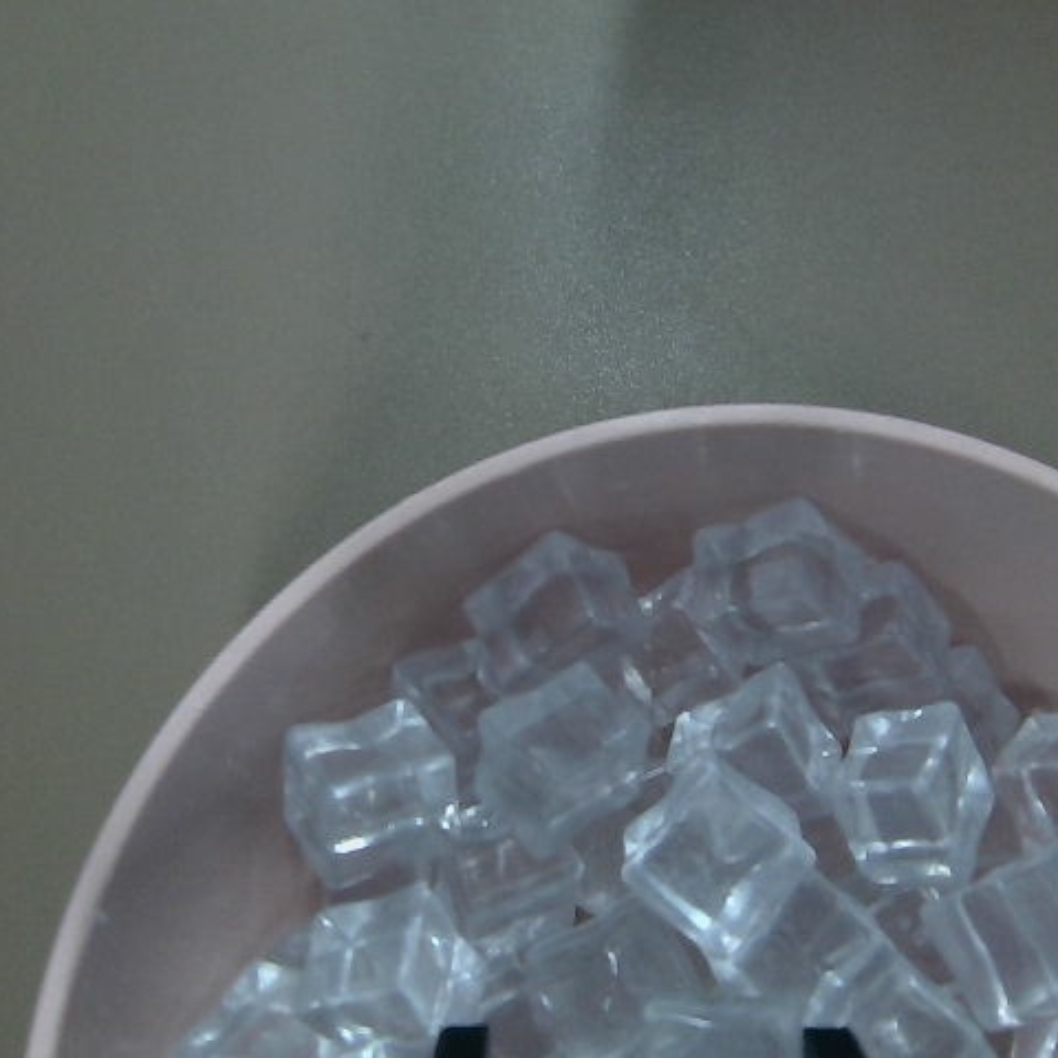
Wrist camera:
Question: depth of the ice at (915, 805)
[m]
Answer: From where the picture was taken, the ice at (915, 805) is about 0.178m away.

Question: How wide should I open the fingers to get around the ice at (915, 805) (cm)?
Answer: The ice at (915, 805) measures 2.6cm across.

